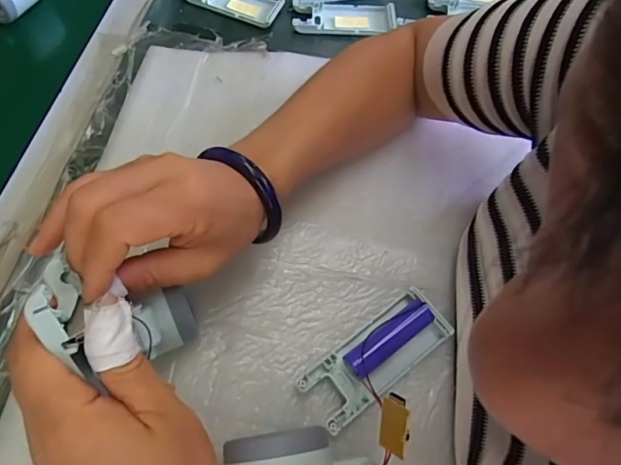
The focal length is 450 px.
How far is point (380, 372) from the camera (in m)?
0.282
